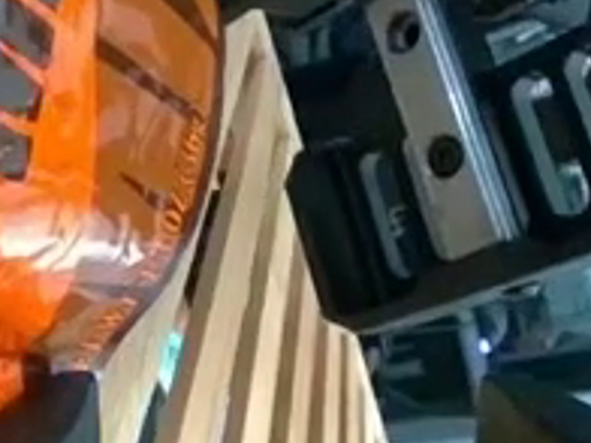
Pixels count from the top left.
(1) Let me know the depth of pixel column 137, row 137. (Unit: millimeters)
Solution: Maybe 96mm.
(2) Along the viewing direction, how far away is pixel column 67, row 251, in millimeters?
Solution: It's about 87mm away.
(3) What is the true 3D distance from pixel column 393, row 248 to pixel column 541, row 266, in millimeters?
Solution: About 25mm, straight-line.
(4) What's farther from the viewpoint: pixel column 91, row 432 or pixel column 541, row 266?
Solution: That would be pixel column 541, row 266.
(5) How much distance separates the camera from pixel column 393, row 248, in millimeters?
Solution: It's roughly 154mm from the lens.
